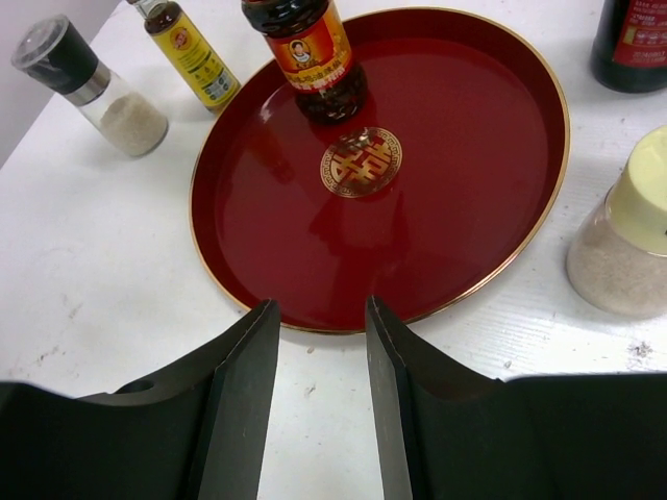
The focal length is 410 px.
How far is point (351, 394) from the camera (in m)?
0.269
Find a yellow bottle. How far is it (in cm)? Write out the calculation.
Pixel: (170, 26)
Endpoints: (169, 59), (200, 34)
Apparent span = √((200 − 169)² + (59 − 34)²) = 40 px
Physical span ≈ 3.6 cm
Depth = focal length × physical span / apparent span = 410 × 3.6 / 40 = 36.9 cm
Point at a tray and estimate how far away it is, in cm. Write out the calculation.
Pixel: (464, 119)
Endpoints: (206, 268), (555, 78)
Apparent span = √((555 − 206)² + (268 − 78)²) = 397 px
Physical span ≈ 29.1 cm
Depth = focal length × physical span / apparent span = 410 × 29.1 / 397 = 30.1 cm
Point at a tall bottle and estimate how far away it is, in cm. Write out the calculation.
Pixel: (304, 31)
Endpoints: (280, 67), (344, 30)
Apparent span = √((344 − 280)² + (67 − 30)²) = 74 px
Physical span ≈ 5.6 cm
Depth = focal length × physical span / apparent span = 410 × 5.6 / 74 = 31.0 cm
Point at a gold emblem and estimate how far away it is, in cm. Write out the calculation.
Pixel: (357, 166)
Endpoints: (322, 177), (400, 148)
Apparent span = √((400 − 322)² + (177 − 148)²) = 83 px
Physical span ≈ 6.8 cm
Depth = focal length × physical span / apparent span = 410 × 6.8 / 83 = 33.6 cm
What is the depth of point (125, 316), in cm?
36.3
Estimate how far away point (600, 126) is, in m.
0.286
